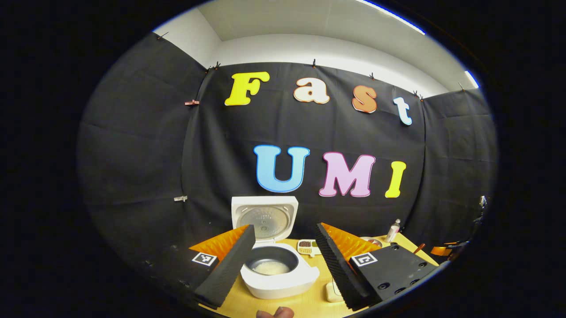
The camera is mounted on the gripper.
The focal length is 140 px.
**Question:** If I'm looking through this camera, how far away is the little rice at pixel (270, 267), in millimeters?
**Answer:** 436 mm from the camera.

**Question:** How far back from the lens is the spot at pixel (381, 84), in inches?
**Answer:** Around 29.7 in.

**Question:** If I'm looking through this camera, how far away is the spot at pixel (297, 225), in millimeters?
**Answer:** Its depth is about 829 mm.

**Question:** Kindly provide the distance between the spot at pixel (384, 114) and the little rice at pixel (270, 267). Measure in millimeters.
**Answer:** roughly 1240 mm

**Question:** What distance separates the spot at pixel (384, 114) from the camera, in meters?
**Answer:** Roughly 0.773 m.

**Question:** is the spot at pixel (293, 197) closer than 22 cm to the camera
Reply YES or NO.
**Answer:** NO

